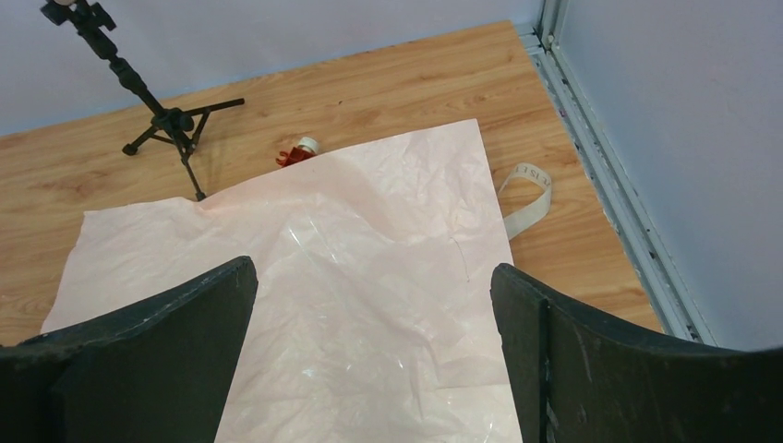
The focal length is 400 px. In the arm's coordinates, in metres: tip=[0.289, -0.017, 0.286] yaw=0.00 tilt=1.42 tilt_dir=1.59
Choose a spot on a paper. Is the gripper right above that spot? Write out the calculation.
Paper: at (367, 228)
Where the gripper would land: (424, 383)
Offset right in the picture: about -0.055 m
Offset up in the picture: about 0.162 m
Picture right, in the arm's axes = (cos(yaw), sin(yaw)) = (cos(0.00), sin(0.00)) = (1.000, 0.000)
Picture up, in the arm's axes = (-sin(yaw), cos(yaw)) = (0.000, 1.000)
Move = offset right * picture right + offset up * picture up = -0.055 * (1.000, 0.000) + 0.162 * (0.000, 1.000) = (-0.055, 0.162) m
Target = tip + move = (0.289, -0.017) + (-0.055, 0.162) = (0.234, 0.145) m
Length of the move = sqrt((-0.055)^2 + 0.162^2) = 0.171 m
Lined up (within 0.02 m)? 0.171 >= 0.02, so no
